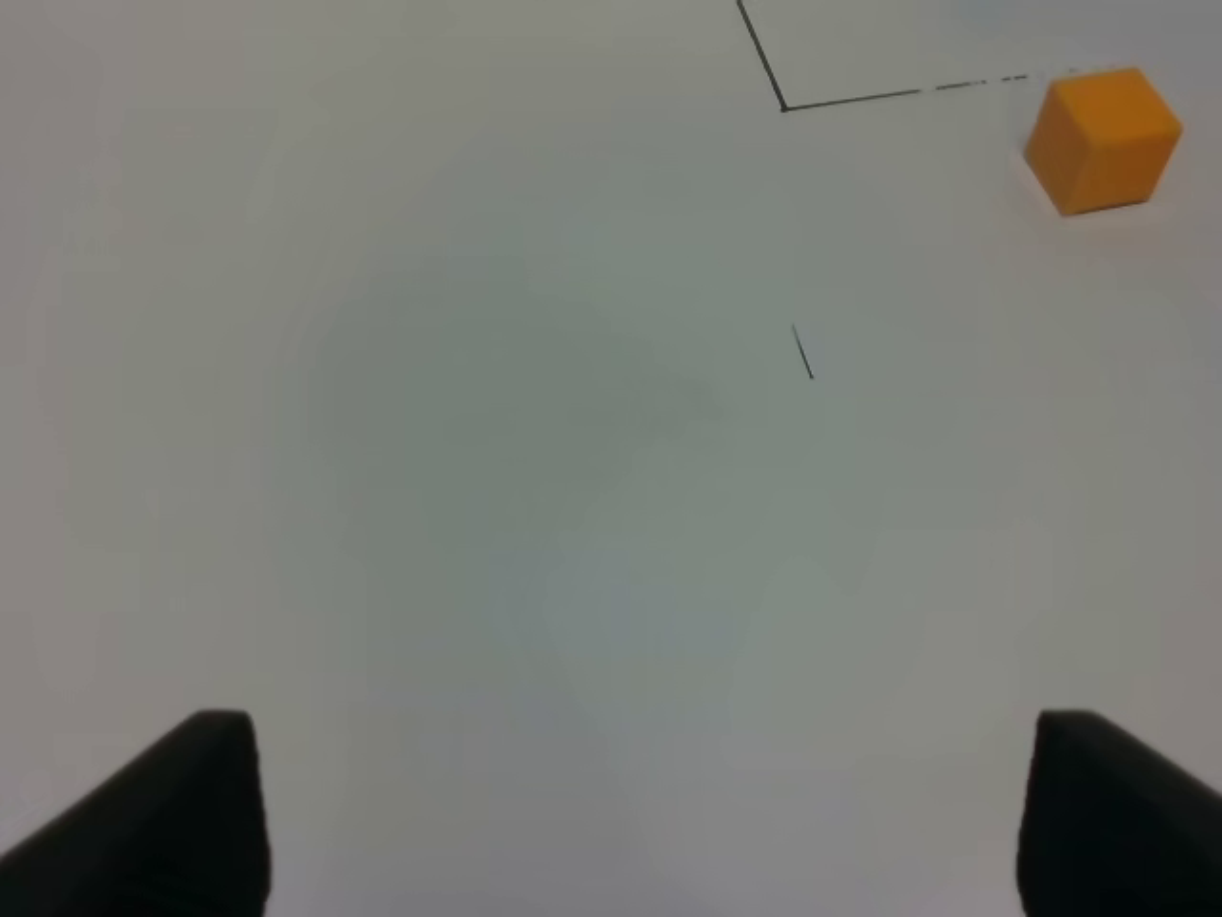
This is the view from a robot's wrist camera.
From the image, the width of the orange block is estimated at 61 mm.
